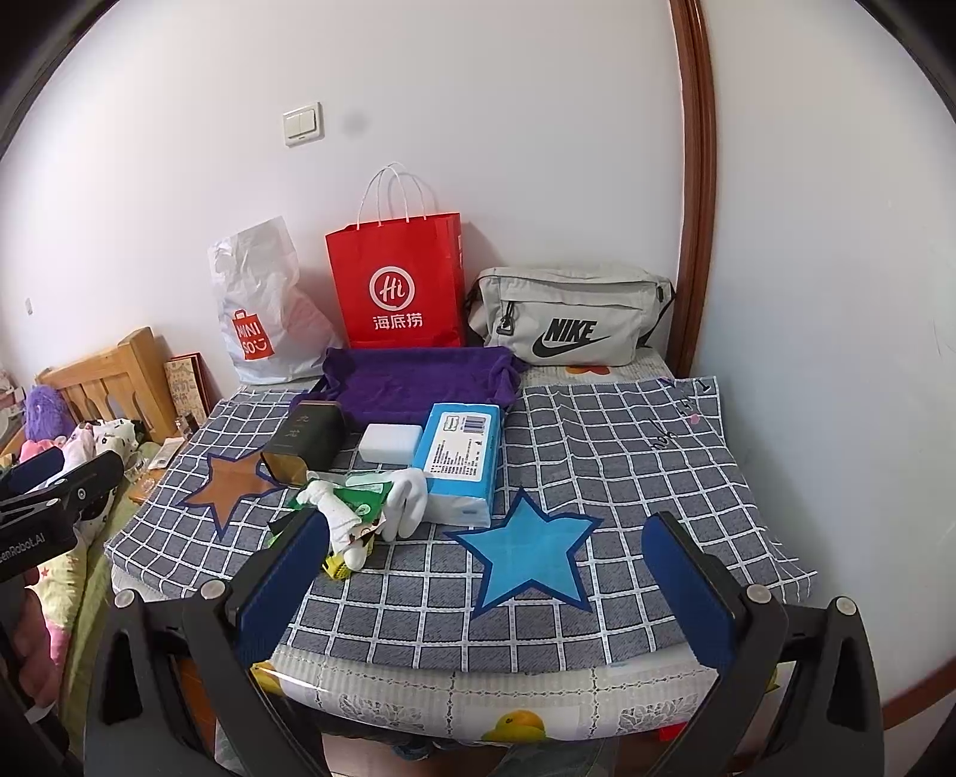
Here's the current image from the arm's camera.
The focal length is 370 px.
camera to the white sponge block at (386, 443) distance pls
a. 18.7 inches b. 10.0 inches c. 5.4 inches d. 34.8 inches
=> a
How wide must the gripper open to fit around the blue tissue pack at (456, 454)?
a. 5.3 inches b. 7.5 inches c. 3.7 inches d. 2.6 inches
=> c
Find the distance between the blue star at (529, 551) and the camera.
a. 5.2 inches b. 14.2 inches c. 8.6 inches d. 23.4 inches
=> b
Distance of the purple towel at (376, 384) from the lens?
a. 11.2 inches b. 25.4 inches c. 16.8 inches d. 38.4 inches
=> b
